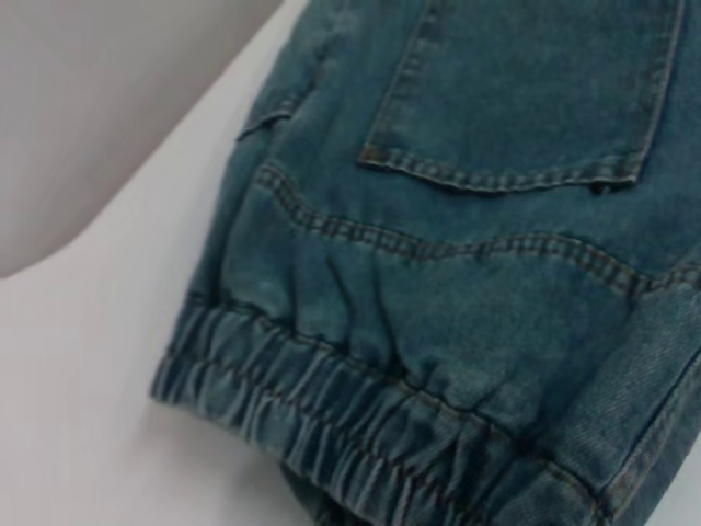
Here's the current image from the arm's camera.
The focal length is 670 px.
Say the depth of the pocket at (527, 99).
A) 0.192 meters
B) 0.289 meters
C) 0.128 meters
B
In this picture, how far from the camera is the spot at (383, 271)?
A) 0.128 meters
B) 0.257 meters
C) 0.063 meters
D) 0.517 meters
B
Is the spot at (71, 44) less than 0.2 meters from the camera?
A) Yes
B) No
B
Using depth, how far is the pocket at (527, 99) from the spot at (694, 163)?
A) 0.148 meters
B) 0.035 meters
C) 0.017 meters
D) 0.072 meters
D
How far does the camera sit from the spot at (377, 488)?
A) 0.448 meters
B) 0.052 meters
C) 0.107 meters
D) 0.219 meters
D
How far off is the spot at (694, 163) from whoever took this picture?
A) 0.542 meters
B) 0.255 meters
B
